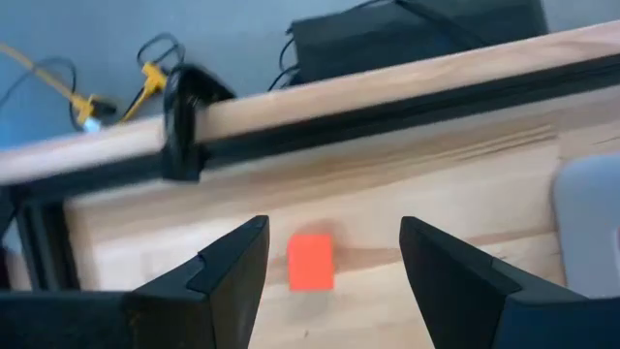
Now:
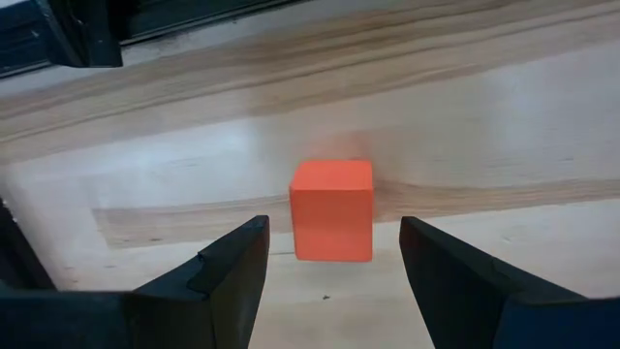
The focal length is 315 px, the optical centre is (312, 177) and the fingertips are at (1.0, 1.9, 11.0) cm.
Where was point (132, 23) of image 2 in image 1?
[206, 163]
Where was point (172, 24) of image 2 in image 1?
[224, 164]
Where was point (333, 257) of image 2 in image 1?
[312, 286]
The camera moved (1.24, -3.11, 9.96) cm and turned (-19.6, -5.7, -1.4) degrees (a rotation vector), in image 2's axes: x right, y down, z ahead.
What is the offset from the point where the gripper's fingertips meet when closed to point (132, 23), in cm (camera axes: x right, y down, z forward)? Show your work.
Same point in image 1: (206, 163)
Lens distortion: small
With the camera's turn undone = (206, 163) rotated by (19.6, 5.7, 1.4) degrees = (235, 48)
Disparity in x = 235 - 132 = 103 px
Pixels from centre = 235 - 312 = -77 px
Depth = (focal length * move right - pixels from centre * move ahead) / disparity = (315 * 1.24 - (-77) * 9.96) / 103 = (390.6 - (-766.92)) / 103 = 1157.52 / 103 = 11.2 cm
Right of the camera ~ -6.5 cm
Down from the camera ~ -5.6 cm
From the fingertips = (right, down, depth) - fingertips = (-6.5, -5.6, 11.2) - (1.0, 1.9, 11.0) = (-7.5, -7.5, 0.2) cm
If I closed now, would that point be between the fingertips? no
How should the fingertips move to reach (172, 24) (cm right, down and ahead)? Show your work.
Same point in image 1: (224, 164)
Lens distortion: small
With the camera's turn undone = (224, 164) rotated by (19.6, 5.7, 1.4) degrees = (254, 50)
Disparity in x = 254 - 172 = 82 px
Pixels from centre = 254 - 312 = -58 px
Depth = (focal length * move right - pixels from centre * move ahead) / disparity = (315 * 1.24 - (-58) * 9.96) / 82 = (390.6 - (-577.68)) / 82 = 968.28 / 82 = 11.8 cm
Right of the camera = (x - centre x) * depth / focal length = (172 - 312) * 11.8 / 315 = -5.2 cm
Down from the camera = (y - centre y) * depth / focal length = (24 - 177) * 11.8 / 315 = -5.7 cm
From the fingertips = (right, down, depth) - fingertips = (-5.2, -5.7, 11.8) - (1.0, 1.9, 11.0) = (-6.2, -7.6, 0.8) cm
If I closed now, would that point be between the fingertips? no
